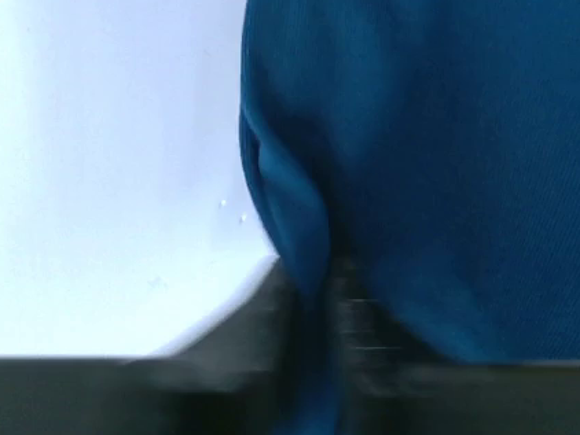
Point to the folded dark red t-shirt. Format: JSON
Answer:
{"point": null}
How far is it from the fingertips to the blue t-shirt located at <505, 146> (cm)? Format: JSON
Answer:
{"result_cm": 6.0}
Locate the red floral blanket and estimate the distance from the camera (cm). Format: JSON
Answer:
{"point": null, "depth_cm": null}
